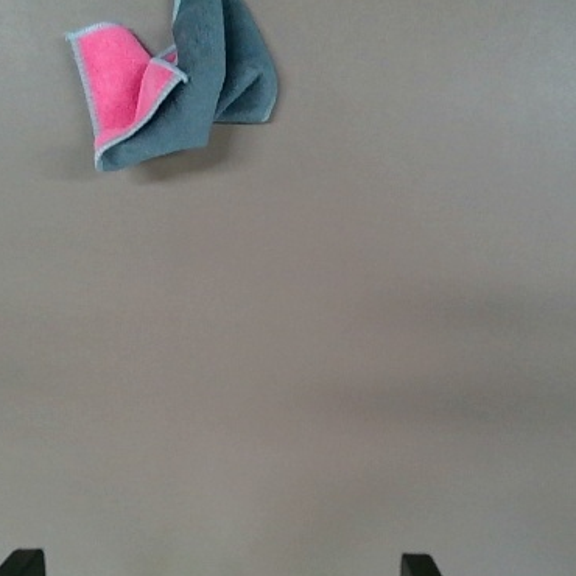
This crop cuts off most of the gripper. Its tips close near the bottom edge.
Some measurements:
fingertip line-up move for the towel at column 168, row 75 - 6.0 cm to the left / 22.6 cm up
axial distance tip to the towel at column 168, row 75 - 30.6 cm
